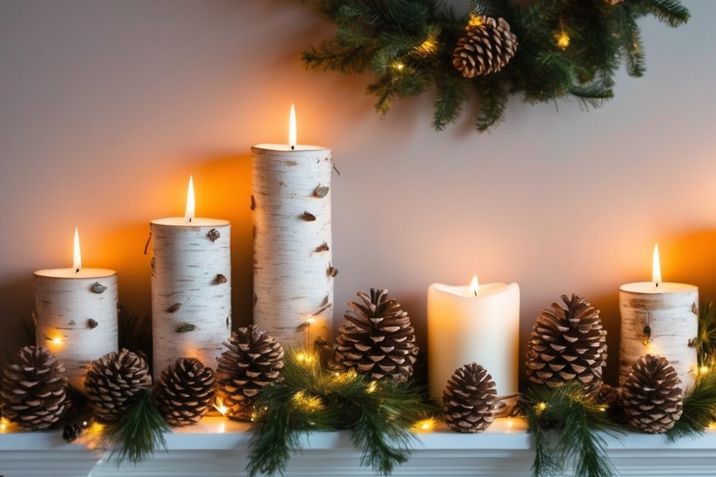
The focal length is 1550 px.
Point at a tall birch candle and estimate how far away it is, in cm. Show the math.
Location: (292, 240)
Endpoints: (291, 107), (297, 345)
Span in the image = sqrt((297 - 291)**2 + (345 - 107)**2) = 238 px
Physical span ~ 23.9 cm
Depth = focal length * physical span / span in the image = 1550 * 23.9 / 238 = 155.7 cm
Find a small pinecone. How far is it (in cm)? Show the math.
Location: (247, 369)
Endpoints: (229, 415), (262, 332)
Span in the image = sqrt((262 - 229)**2 + (415 - 332)**2) = 89 px
Physical span ~ 8.7 cm
Depth = focal length * physical span / span in the image = 1550 * 8.7 / 89 = 151.5 cm
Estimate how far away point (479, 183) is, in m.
1.63
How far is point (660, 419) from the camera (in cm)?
148.1
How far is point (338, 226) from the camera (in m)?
1.62
